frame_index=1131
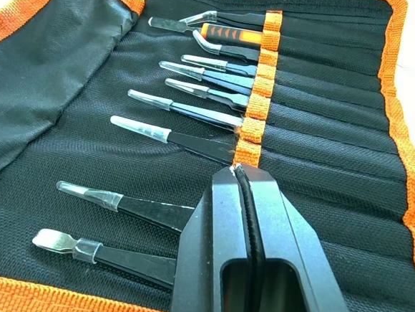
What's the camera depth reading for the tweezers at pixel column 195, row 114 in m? 0.133 m.
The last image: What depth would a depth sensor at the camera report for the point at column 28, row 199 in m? 0.105 m.
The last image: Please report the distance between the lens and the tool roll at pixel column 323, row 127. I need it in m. 0.129 m.
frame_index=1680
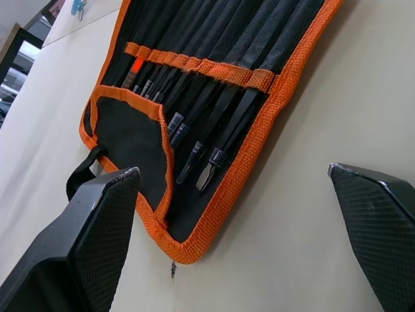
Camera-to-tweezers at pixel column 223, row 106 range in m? 0.141 m.
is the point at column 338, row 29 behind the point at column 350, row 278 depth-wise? Yes.
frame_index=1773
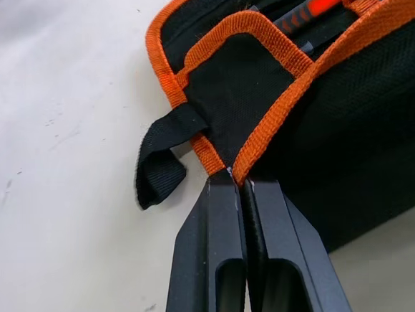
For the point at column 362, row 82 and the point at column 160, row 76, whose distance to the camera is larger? The point at column 160, row 76.
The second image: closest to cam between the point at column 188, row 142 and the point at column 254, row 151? The point at column 254, row 151.
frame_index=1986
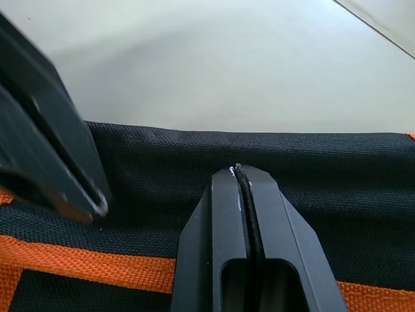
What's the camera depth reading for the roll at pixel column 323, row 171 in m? 0.104 m.
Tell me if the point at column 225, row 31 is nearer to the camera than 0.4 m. Yes.
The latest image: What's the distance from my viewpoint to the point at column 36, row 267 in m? 0.085 m.
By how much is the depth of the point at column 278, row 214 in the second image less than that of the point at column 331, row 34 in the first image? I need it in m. 0.059 m.
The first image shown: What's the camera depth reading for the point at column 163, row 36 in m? 0.171 m.
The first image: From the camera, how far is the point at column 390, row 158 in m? 0.118 m.
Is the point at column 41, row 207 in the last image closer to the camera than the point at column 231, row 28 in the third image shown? Yes.
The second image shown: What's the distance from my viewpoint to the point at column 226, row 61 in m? 0.153 m.
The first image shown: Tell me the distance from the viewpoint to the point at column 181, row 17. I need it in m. 0.182 m.
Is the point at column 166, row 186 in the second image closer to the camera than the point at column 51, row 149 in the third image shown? Yes.
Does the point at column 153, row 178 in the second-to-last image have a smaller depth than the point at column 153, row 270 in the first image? No.
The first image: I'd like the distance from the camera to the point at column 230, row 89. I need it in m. 0.145 m.
